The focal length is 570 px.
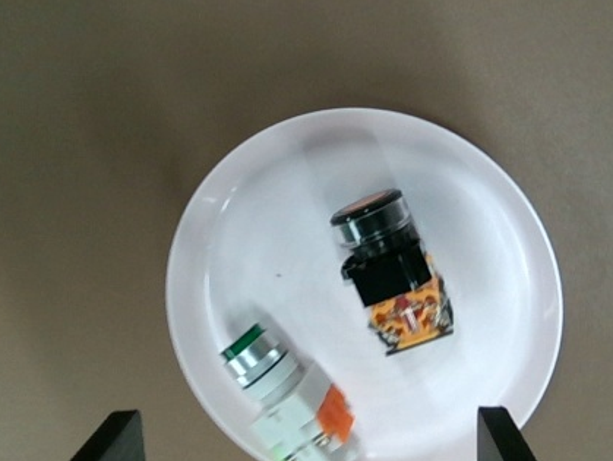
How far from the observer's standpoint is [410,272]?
0.787ft

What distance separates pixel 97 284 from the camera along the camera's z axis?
31.1 cm

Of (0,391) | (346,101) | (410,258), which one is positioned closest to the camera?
(410,258)

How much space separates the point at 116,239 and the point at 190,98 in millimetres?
85

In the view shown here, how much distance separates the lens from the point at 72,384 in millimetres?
326

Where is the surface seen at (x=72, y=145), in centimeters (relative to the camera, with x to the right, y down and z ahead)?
(-12.1, -4.4, 30.1)

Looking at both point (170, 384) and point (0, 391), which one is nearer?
point (170, 384)

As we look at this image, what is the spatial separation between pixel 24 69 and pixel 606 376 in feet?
1.068

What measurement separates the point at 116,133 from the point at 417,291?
0.561 ft

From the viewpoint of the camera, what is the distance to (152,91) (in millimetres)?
285

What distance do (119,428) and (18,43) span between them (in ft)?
0.780

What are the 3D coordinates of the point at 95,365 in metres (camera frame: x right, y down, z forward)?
(-0.115, 0.073, 0.320)

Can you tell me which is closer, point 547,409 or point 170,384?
point 547,409

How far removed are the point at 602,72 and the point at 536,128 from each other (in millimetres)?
36

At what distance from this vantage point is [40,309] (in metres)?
0.323

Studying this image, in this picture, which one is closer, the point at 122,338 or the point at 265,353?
the point at 265,353

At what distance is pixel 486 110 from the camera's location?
0.247m

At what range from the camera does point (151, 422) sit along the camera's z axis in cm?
31.8

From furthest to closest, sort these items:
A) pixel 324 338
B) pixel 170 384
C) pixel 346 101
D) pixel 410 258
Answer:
pixel 170 384 > pixel 324 338 > pixel 346 101 > pixel 410 258

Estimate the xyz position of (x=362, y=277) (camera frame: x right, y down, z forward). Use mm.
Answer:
(24, 20, 243)

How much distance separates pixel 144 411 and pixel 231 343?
6.8 cm

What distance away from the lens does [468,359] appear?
26.6 cm

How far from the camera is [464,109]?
24.9 centimetres
